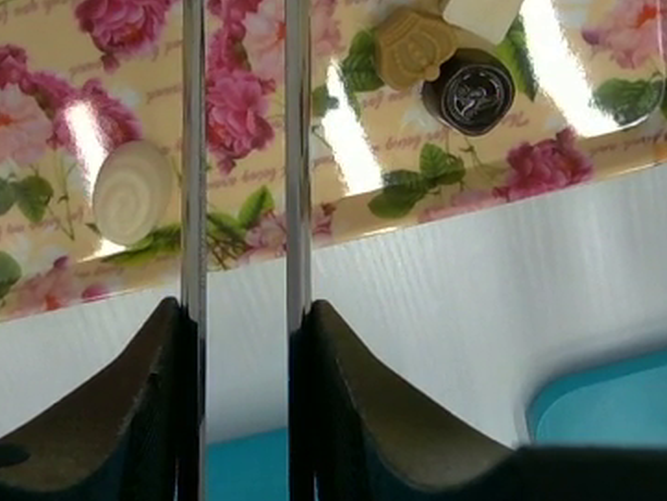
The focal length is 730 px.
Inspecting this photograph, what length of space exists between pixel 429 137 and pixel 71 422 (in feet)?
0.647

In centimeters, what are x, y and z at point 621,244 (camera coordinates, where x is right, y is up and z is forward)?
(10.7, 0.2, 28.3)

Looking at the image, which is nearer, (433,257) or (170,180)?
(170,180)

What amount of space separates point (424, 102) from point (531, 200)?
0.187 ft

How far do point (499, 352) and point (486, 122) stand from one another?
0.100 metres

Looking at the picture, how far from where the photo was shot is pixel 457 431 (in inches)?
3.33

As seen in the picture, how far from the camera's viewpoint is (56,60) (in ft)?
0.783

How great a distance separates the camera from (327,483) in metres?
0.101

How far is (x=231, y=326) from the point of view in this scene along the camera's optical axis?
0.288 m

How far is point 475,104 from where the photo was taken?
0.241 metres

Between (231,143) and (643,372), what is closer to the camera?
(231,143)

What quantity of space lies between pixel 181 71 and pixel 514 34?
11.2 centimetres

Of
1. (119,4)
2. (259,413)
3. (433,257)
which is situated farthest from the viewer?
(259,413)

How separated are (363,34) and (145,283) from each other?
0.382ft

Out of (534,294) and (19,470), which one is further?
(534,294)

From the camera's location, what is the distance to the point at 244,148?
25.6cm

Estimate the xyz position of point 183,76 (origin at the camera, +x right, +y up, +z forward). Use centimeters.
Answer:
(-5.1, 5.9, 24.1)

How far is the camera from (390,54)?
0.230 m

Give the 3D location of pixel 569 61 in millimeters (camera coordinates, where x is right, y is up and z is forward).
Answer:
(79, 64, 251)

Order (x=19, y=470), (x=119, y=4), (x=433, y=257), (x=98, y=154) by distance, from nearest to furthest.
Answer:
(x=19, y=470), (x=119, y=4), (x=98, y=154), (x=433, y=257)

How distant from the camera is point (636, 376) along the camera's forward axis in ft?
1.005

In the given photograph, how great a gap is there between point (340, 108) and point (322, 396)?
16.1cm

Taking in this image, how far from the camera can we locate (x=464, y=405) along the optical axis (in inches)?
12.14
